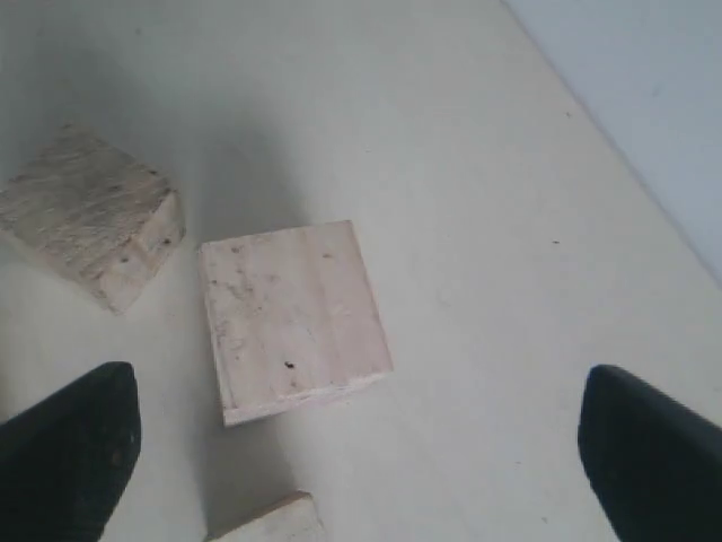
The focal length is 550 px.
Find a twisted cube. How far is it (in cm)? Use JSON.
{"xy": [91, 213], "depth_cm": 20.9}
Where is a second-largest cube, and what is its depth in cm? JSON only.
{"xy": [296, 321], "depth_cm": 19.5}
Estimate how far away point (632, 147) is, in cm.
33.0
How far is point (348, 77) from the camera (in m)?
0.321
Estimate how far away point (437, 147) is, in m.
0.314
